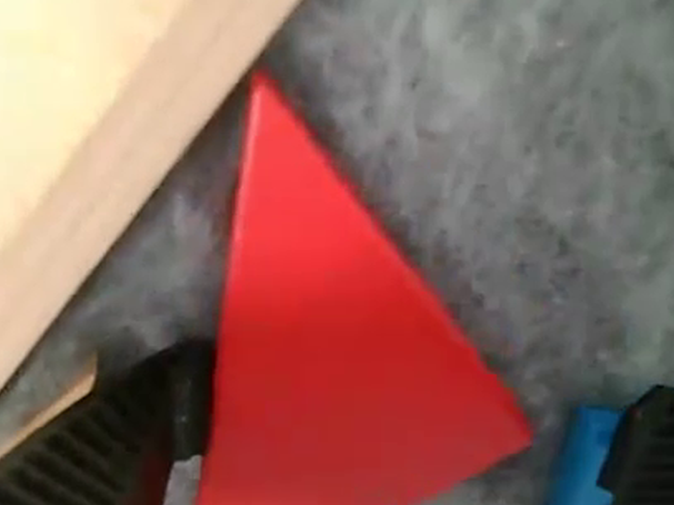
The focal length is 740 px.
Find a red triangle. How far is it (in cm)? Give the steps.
Location: (346, 325)
Edges: (217, 351), (511, 389)
Size in pixels = √((511 - 217)² + (389 - 351)²) = 296 px
Real size ≈ 4.5 cm
Distance = focal length × real size / size in pixels = 740 × 4.5 / 296 = 11.2 cm
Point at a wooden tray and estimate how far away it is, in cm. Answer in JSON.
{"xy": [131, 168], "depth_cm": 9.4}
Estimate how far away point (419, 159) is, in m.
0.10
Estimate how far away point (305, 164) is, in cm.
9.4
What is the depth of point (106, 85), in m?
0.10
